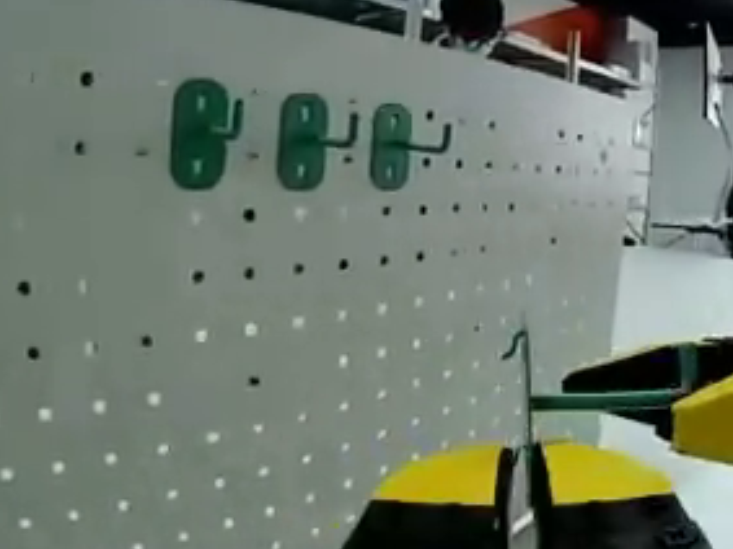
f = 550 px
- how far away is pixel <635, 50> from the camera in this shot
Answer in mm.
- 4042 mm.
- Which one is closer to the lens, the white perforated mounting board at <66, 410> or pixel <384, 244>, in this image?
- I'd say the white perforated mounting board at <66, 410>.
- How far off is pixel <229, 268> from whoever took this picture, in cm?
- Its depth is about 23.9 cm.
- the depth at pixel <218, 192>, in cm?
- 22.8 cm.
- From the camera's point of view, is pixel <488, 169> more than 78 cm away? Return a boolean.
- false
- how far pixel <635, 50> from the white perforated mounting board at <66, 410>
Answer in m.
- Around 4.955 m.
